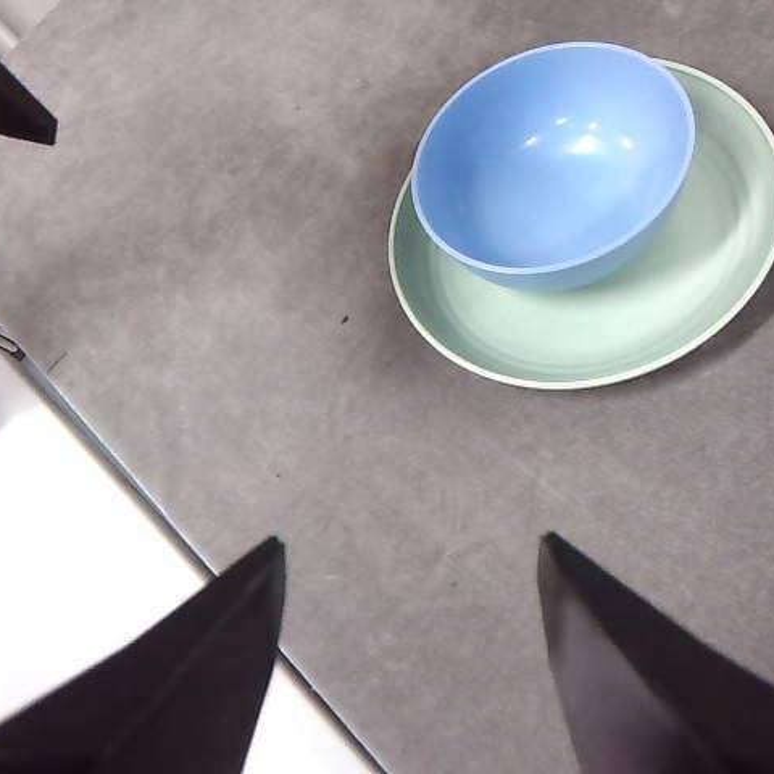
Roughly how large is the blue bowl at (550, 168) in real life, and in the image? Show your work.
Real span ≈ 13.5 cm
Edge pixels: (486, 276), (618, 45)
Apparent span = √((618 - 486)² + (276 - 45)²) = 266 px
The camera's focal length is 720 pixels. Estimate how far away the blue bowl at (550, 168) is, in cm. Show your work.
Depth = focal length × real span / apparent span = 720 × 13.5 / 266 = 36.5 cm
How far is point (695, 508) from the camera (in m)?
0.32
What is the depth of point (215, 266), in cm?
47.8
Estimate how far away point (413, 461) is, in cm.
37.8
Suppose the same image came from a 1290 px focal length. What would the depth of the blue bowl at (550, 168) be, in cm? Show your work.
Depth = focal length × real span / apparent span = 1290 × 13.5 / 266 = 65.5 cm
